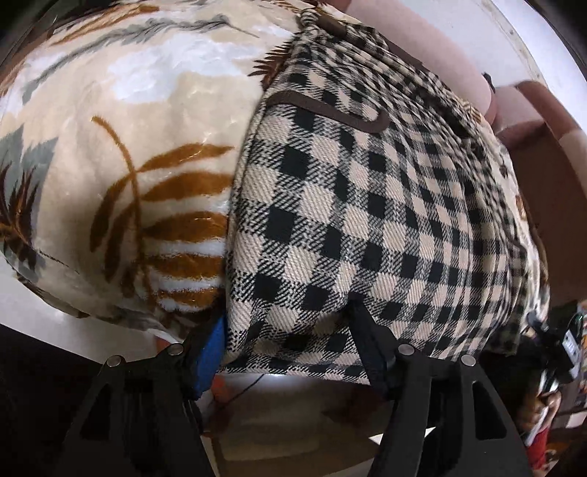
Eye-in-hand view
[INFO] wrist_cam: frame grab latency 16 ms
depth from camera for pixel (x=351, y=161)
Use cm.
Answer:
11.3 cm or so.
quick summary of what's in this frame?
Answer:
A wrist-camera view of black gripper fingers at a piece of checked fabric lying on a cream plush blanket, with more cloth in the background.
Between the leaf-patterned plush blanket seen at (x=120, y=146) and the black-and-cream checked jacket seen at (x=367, y=205), which is at greater depth?
Answer:
The black-and-cream checked jacket is further away.
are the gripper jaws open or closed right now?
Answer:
Open, fingers apart
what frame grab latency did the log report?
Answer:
The log reported a frame grab latency of 16 ms.
What's the camera's distance to pixel (x=268, y=252) (cm)?
Answer:
9.2 cm or so.
Based on this photo, what's the distance between pixel (x=188, y=288) and the black-and-cream checked jacket seen at (x=367, y=205) (cm)?
Answer:
I get 9.7 cm.
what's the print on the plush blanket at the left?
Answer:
It has brown and grey leaf shapes on a cream background.
